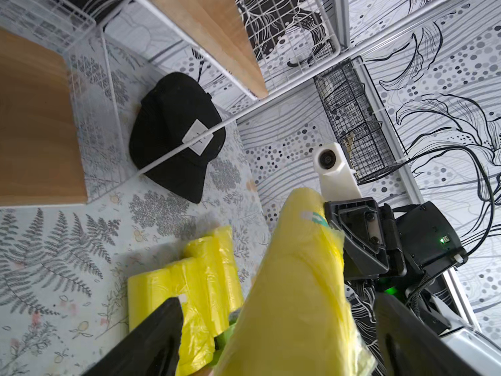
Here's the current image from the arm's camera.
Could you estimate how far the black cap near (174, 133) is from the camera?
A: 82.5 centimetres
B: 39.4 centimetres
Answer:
B
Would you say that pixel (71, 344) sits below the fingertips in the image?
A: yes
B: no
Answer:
A
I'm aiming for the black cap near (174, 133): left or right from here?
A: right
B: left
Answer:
B
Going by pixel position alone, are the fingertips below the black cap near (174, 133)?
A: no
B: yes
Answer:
B
